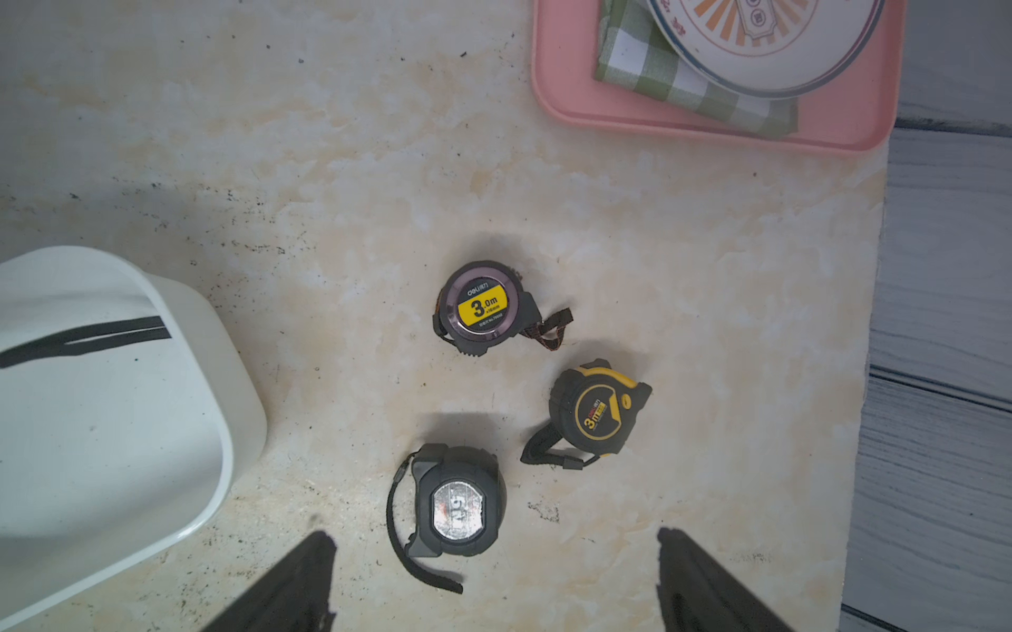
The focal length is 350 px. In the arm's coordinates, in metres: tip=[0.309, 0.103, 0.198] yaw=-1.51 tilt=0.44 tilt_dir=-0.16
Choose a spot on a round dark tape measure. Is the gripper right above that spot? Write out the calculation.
Round dark tape measure: pixel (595, 400)
Spot straight below the gripper: (476, 395)
Error right in the image ≈ 0.084 m
Error up in the image ≈ 0.003 m
Image right, in the arm's axes = (cos(yaw), sin(yaw)) = (cos(-1.51), sin(-1.51)) = (0.061, -0.998)
Image up, in the arm's axes = (-sin(yaw), cos(yaw)) = (0.998, 0.061)
Move = error right * image right + error up * image up = 0.084 * (0.061, -0.998) + 0.003 * (0.998, 0.061) = (0.008, -0.084) m
Target = tip + move = (0.309, 0.103) + (0.008, -0.084) = (0.317, 0.019) m
Distance to move = sqrt(0.008^2 + (-0.084)^2) = 0.084 m
Lined up (within 0.02 m)? 0.084 >= 0.02, so no
